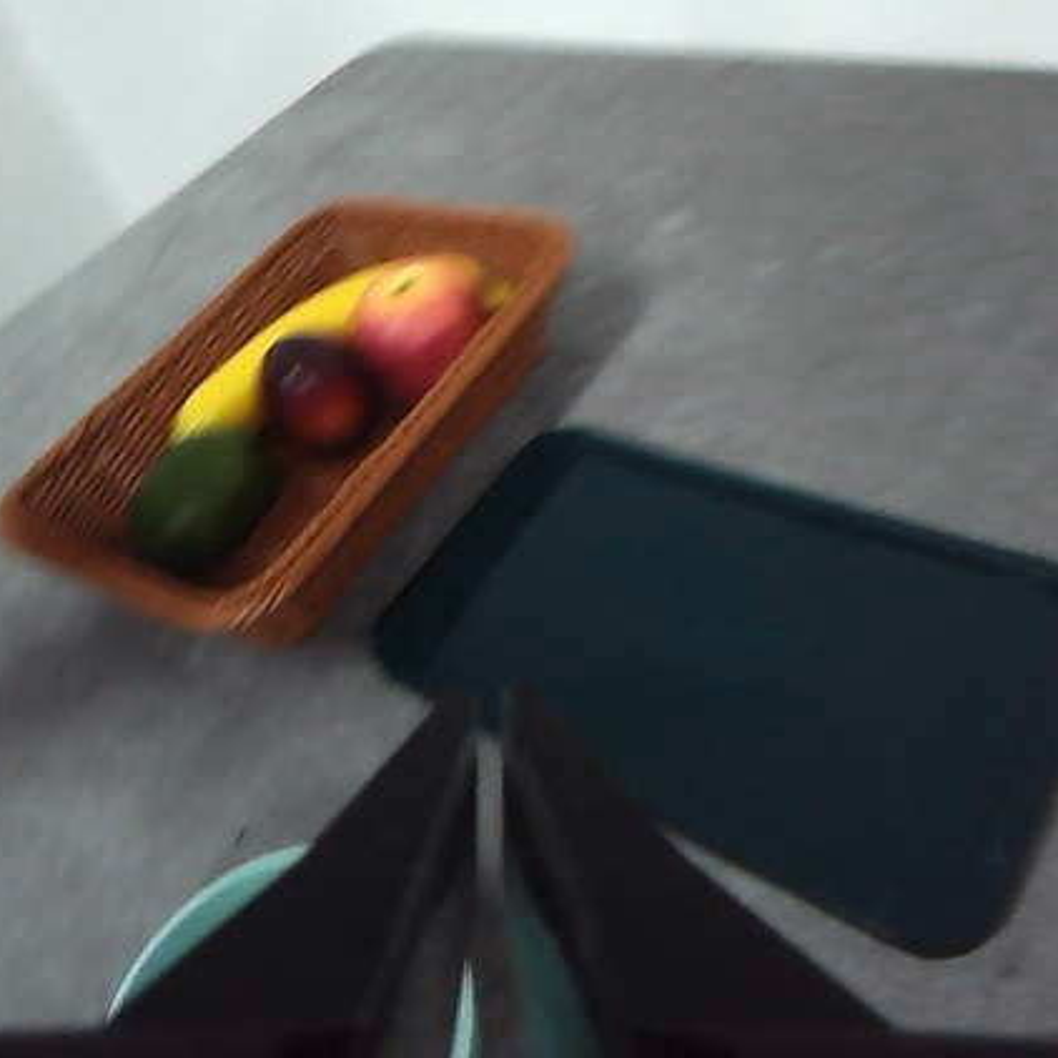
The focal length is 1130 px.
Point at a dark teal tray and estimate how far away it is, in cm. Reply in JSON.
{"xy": [841, 693], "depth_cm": 42.0}
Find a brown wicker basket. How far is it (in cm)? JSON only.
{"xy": [277, 587], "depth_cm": 46.4}
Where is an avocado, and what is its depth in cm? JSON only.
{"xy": [209, 487], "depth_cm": 54.5}
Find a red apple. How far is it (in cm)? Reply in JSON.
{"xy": [417, 317], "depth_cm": 55.5}
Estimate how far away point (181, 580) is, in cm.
55.7
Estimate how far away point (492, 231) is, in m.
0.612
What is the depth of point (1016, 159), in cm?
62.8
